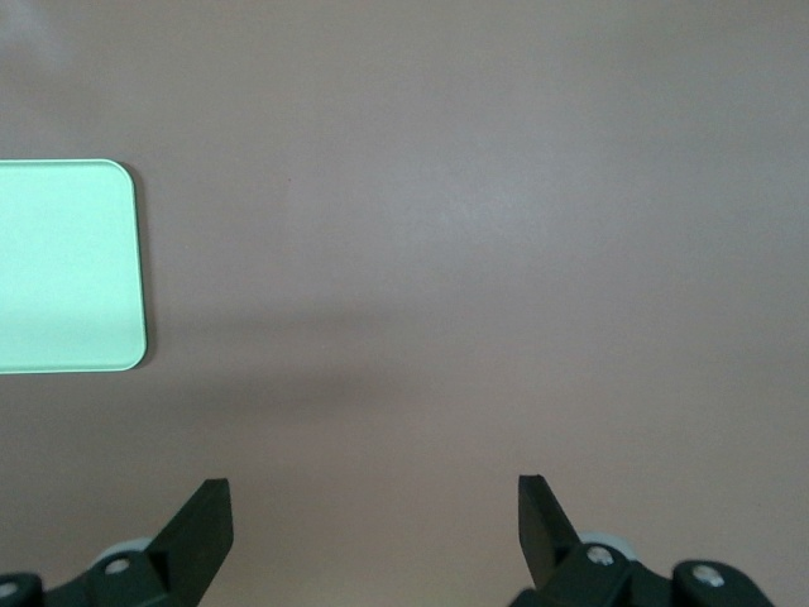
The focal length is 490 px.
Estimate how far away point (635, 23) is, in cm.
59.7
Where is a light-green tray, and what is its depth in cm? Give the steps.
Location: (71, 294)
Edge pixels: (73, 161), (73, 371)
Size in the image = 371 − 161 = 210 px
True size ≈ 26.6 cm
Distance from the camera = focal length × true size ÷ size in the image = 490 × 26.6 ÷ 210 = 62.1 cm
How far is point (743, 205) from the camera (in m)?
0.626
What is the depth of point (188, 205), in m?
0.612
